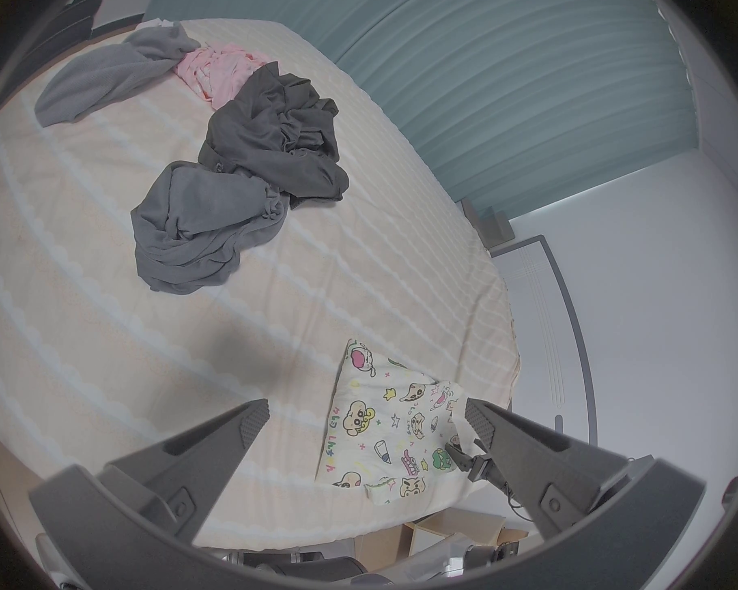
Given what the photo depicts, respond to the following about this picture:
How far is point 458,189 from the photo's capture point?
1.480 m

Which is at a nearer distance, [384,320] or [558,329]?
[384,320]

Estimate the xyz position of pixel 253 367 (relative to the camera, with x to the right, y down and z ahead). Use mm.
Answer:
(-127, 79, 206)

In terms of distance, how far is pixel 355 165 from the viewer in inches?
19.06

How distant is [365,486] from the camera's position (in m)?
0.241

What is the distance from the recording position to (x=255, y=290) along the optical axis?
0.233 m

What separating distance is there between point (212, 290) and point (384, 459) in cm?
30.0

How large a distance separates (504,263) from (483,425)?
63.64 inches

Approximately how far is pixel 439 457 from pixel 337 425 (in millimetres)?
243

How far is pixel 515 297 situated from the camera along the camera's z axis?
3.891 feet

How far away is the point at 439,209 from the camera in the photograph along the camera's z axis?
2.980 ft

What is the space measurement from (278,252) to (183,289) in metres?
0.129

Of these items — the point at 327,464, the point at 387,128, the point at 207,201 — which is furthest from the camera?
the point at 387,128

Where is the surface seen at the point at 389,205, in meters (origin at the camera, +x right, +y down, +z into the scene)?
(0.056, -0.244, 0.548)

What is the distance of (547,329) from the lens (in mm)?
950

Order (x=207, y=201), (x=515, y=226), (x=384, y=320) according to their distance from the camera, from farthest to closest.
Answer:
(x=515, y=226) > (x=384, y=320) > (x=207, y=201)

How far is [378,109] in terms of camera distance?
0.825 meters

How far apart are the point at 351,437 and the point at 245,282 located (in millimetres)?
229

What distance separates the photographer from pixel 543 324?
97.9cm

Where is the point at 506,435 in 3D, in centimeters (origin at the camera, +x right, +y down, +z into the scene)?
(5.0, 5.1, 5.9)

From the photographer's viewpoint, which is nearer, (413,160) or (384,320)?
(384,320)

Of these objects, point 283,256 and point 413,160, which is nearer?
point 283,256

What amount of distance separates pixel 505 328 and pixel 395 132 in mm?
1044
